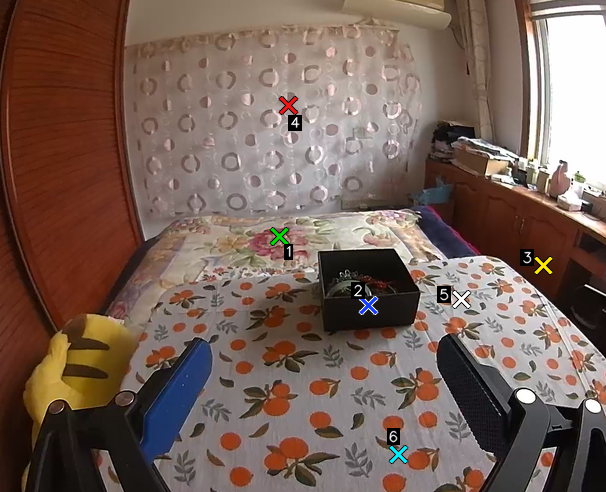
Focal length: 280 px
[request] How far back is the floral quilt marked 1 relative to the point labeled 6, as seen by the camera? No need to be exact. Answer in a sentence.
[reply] Along the optical axis, the floral quilt marked 1 is offset behind the point labeled 6 by 1.11 meters.
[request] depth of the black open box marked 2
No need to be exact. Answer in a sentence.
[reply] The range from the camera to the black open box marked 2 is 0.34 meters.
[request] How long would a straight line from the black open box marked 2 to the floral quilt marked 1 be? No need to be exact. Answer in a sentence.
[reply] Between the black open box marked 2 and the floral quilt marked 1, the distance is 0.99 meters.
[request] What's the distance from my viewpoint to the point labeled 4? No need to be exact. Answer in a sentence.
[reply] Relative to the camera, the point labeled 4 sits at a depth of 1.91 meters.
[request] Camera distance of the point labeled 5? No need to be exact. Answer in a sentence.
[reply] The point labeled 5 appears at a camera distance of 0.40 meters.
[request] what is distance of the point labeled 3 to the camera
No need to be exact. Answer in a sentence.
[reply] From the viewpoint of this photo, the point labeled 3 is 1.06 meters away.
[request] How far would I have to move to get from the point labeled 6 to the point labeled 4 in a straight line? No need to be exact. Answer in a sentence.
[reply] The estimated distance from the point labeled 4 to the point labeled 6 is 2.13 meters.
